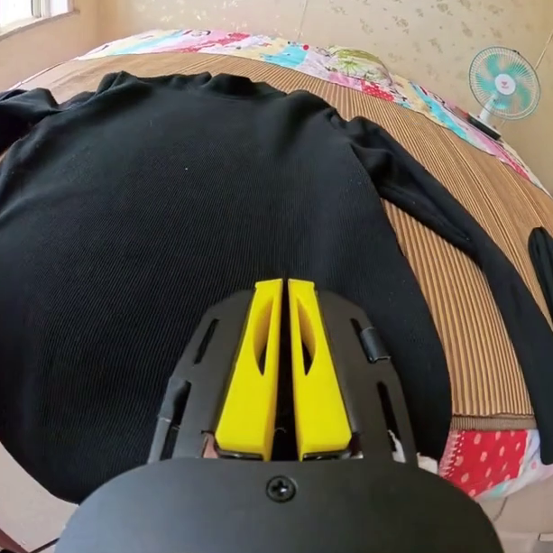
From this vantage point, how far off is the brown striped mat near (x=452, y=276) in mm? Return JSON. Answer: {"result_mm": 218}
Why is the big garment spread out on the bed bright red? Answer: The big garment spread out there is actually black, not red.
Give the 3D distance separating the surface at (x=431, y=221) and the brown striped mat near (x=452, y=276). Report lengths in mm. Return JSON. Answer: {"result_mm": 68}
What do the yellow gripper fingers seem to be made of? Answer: Probably plastic
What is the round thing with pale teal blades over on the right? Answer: It is a small electric fan.
